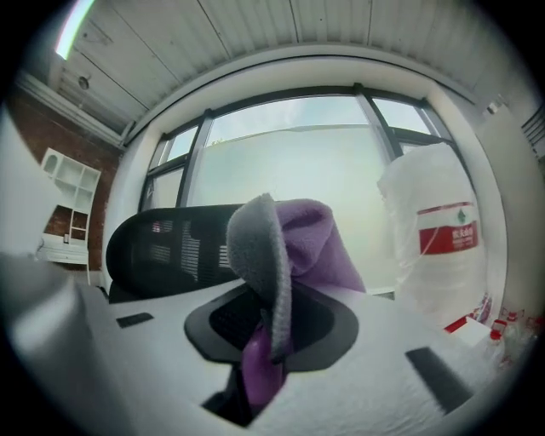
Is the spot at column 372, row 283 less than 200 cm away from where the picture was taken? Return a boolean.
true
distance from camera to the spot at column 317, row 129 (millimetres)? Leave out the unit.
923
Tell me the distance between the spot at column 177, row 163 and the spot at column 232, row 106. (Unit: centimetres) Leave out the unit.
93
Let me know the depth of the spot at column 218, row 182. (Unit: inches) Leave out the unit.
42
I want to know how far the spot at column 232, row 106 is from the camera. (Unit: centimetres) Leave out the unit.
124
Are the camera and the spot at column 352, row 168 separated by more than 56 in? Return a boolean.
false
